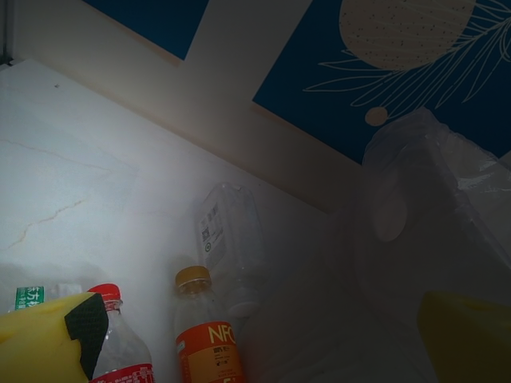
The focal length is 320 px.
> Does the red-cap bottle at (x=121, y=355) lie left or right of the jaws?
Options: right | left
left
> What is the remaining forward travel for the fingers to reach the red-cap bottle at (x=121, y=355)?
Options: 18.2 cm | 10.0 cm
10.0 cm
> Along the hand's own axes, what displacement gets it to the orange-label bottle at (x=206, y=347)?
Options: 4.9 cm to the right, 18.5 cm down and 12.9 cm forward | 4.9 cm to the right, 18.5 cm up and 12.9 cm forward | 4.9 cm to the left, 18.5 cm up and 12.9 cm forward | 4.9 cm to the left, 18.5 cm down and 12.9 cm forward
4.9 cm to the left, 18.5 cm down and 12.9 cm forward
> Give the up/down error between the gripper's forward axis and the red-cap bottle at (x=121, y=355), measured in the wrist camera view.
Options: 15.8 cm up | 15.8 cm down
15.8 cm down
